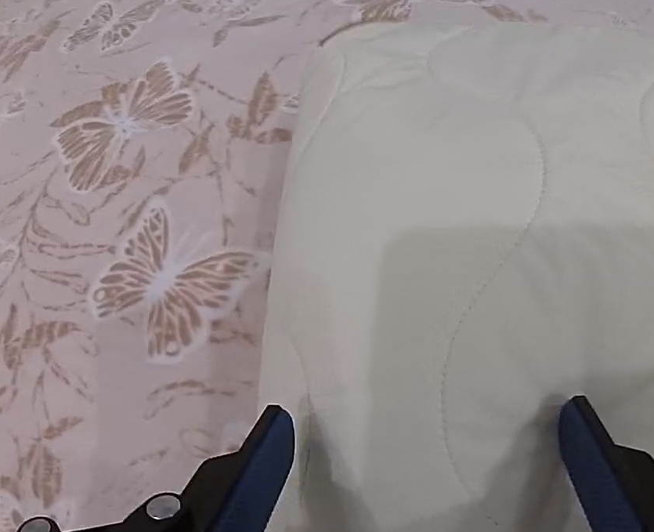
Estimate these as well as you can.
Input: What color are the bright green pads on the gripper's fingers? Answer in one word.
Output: Blue
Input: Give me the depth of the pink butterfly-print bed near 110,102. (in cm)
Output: 37.3cm.
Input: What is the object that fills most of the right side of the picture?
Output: It is a cream-colored quilted piece of bedding.
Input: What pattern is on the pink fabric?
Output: It has a print of brown and white butterflies with leafy stems.
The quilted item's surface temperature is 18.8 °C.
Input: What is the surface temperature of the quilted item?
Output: 18.8 °C
